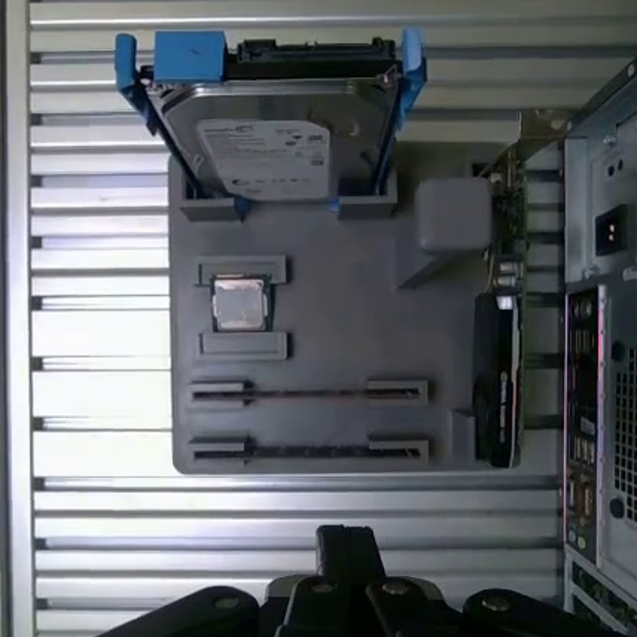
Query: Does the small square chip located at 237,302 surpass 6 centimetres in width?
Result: nope
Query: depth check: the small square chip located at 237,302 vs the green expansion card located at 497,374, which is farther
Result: the small square chip
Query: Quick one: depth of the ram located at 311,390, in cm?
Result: approx. 37.0 centimetres
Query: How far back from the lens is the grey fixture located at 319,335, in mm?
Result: approx. 370 millimetres
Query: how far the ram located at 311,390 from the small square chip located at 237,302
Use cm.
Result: approx. 7.1 centimetres
